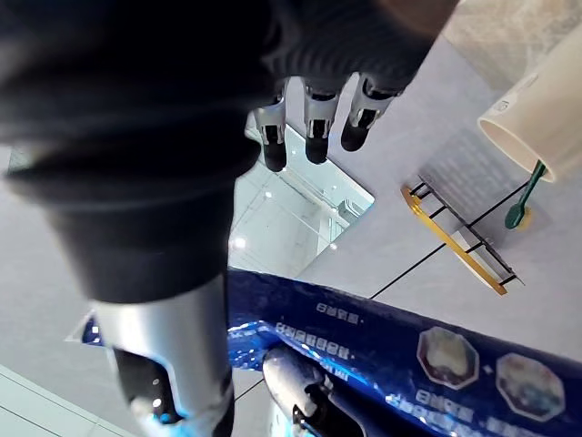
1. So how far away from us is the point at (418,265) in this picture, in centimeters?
71.8 cm
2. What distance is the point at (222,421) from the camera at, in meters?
0.081 m
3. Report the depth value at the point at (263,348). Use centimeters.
14.4 cm
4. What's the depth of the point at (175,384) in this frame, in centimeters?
6.9 cm
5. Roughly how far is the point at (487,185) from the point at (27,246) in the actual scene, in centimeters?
118.1 cm
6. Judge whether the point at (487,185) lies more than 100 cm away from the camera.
no
